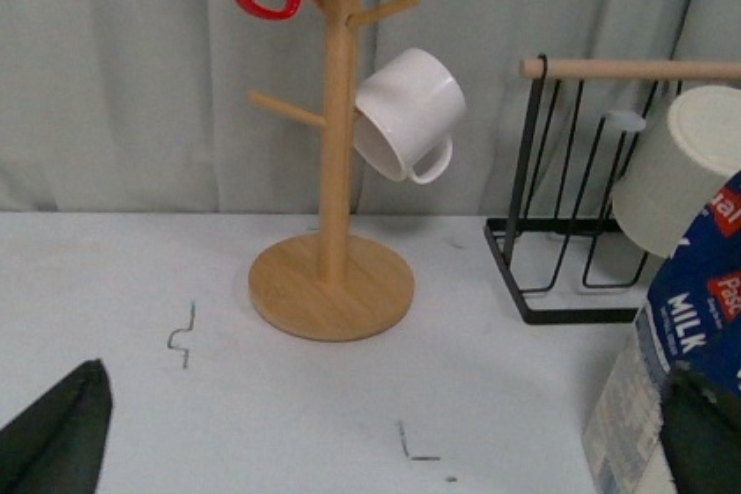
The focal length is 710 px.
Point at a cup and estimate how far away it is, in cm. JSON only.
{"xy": [410, 102], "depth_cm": 46.8}
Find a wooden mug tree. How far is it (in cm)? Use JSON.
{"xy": [330, 283], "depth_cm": 52.6}
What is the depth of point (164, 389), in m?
0.450
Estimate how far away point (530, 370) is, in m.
0.470
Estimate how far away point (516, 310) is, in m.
0.527
